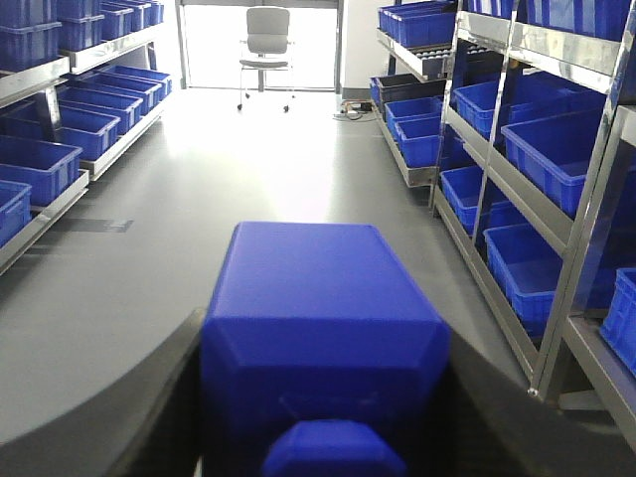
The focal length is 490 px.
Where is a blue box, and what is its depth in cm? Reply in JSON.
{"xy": [316, 447], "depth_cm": 7.6}
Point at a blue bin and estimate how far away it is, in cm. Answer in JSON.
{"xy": [30, 47], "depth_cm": 192.2}
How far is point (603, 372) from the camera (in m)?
0.996
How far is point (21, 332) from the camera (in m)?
1.675
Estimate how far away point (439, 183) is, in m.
2.482
